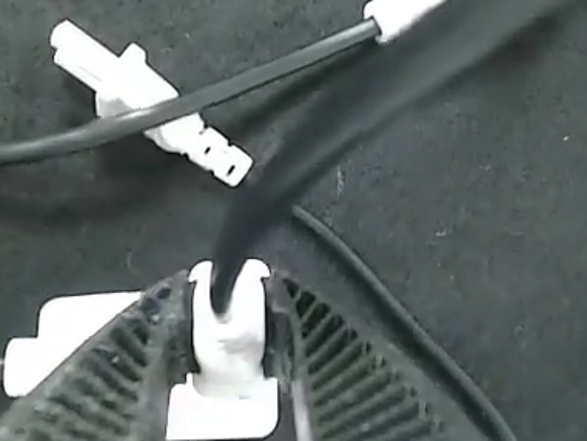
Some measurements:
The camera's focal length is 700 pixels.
distance from the spot at column 119, row 353 to the spot at column 446, row 414?
(A) 1.2 inches (B) 1.9 inches
Answer:
(B) 1.9 inches
Between the spot at column 358, row 253 and the plug at column 228, row 340, which is nearer the lens?
(A) the spot at column 358, row 253 (B) the plug at column 228, row 340
Answer:
(B) the plug at column 228, row 340
Can you measure the spot at column 164, row 56 to the plug at column 228, row 340?
(A) 0.3 inches (B) 3.4 inches (C) 0.7 inches (D) 1.6 inches
Answer:
(B) 3.4 inches
Given the spot at column 164, row 56 and the spot at column 43, row 401, return the one farther from the camera.
(A) the spot at column 164, row 56 (B) the spot at column 43, row 401
Answer:
(A) the spot at column 164, row 56
What's the range from the camera to the spot at column 70, row 142?
(A) 2.3 inches (B) 1.4 inches (C) 3.7 inches (D) 6.0 inches
Answer:
(D) 6.0 inches
Find the real distance, not the image one, between the spot at column 358, row 253 and the spot at column 204, row 323.
(A) 10.9 inches (B) 1.1 inches (C) 2.4 inches (D) 5.1 inches
Answer:
(C) 2.4 inches
Length of the straight line joining the spot at column 70, row 142 and the spot at column 43, row 401?
(A) 5.3 inches (B) 2.9 inches
Answer:
(B) 2.9 inches
